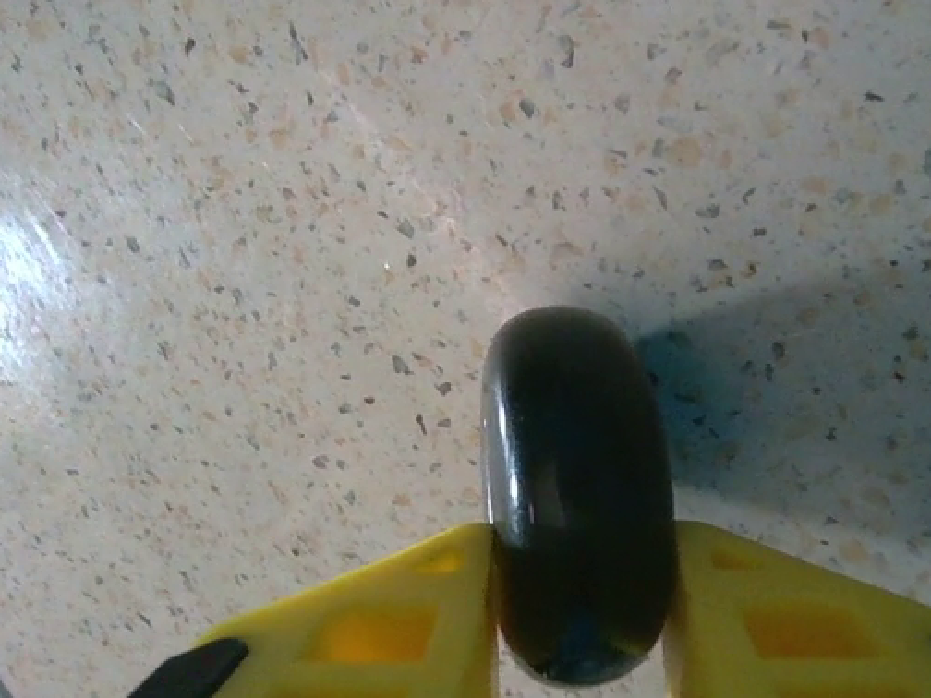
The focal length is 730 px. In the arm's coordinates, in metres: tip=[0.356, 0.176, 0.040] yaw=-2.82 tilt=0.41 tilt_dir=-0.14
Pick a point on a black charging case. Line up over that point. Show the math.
Black charging case: pixel (575, 433)
Where the gripper would land: (584, 560)
Gap right in the image ~ 0.002 m
Gap up in the image ~ 0.022 m
Image right, in the arm's axes = (cos(yaw), sin(yaw)) = (cos(-2.82), sin(-2.82)) = (-0.949, -0.316)
Image up, in the arm's axes = (-sin(yaw), cos(yaw)) = (0.316, -0.949)
Move = gap right * image right + gap up * image up = 0.002 * (-0.949, -0.316) + 0.022 * (0.316, -0.949) = (0.005, -0.022) m
Goal = tip + move = (0.356, 0.176) + (0.005, -0.022) = (0.361, 0.154) m
Length of the move = sqrt(0.005**2 + (-0.022)**2) = 0.023 m
Lined up already (within 0.02 m)? 0.023 >= 0.02, so no
